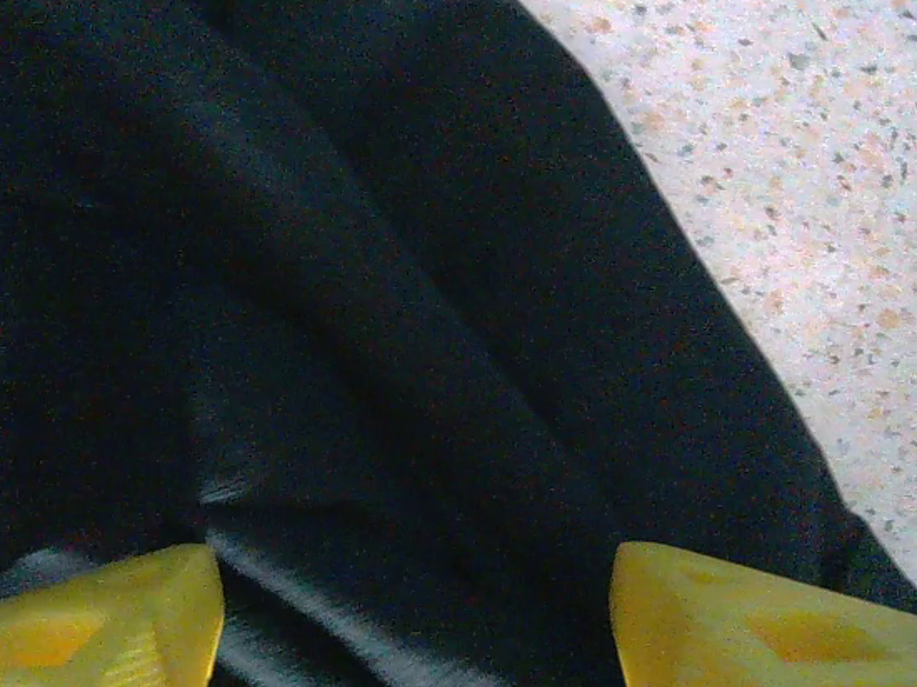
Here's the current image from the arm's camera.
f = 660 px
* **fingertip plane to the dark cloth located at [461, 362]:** 34 mm
